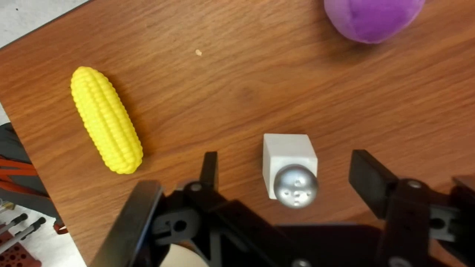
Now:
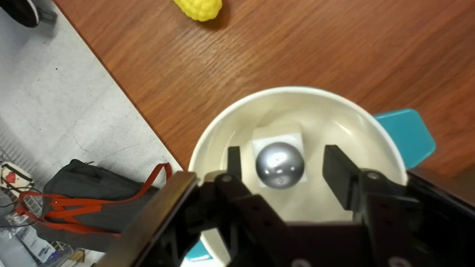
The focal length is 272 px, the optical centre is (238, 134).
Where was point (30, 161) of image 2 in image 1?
out of view
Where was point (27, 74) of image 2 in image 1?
out of view
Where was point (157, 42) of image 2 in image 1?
[82, 159]
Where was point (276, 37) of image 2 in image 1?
hidden
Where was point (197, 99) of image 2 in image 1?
[107, 216]
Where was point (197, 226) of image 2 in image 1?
on the gripper
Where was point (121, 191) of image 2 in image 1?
hidden
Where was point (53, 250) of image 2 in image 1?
out of view
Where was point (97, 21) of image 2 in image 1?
[30, 120]
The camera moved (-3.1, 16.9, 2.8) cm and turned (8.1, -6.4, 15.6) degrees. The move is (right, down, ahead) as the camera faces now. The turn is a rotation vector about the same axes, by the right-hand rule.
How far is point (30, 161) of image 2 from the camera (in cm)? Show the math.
In image 1: out of view, so can't triangulate
Depth by eye ~ 112.1 cm
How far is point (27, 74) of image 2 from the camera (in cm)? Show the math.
In image 1: out of view, so can't triangulate
Depth by eye ~ 107.7 cm
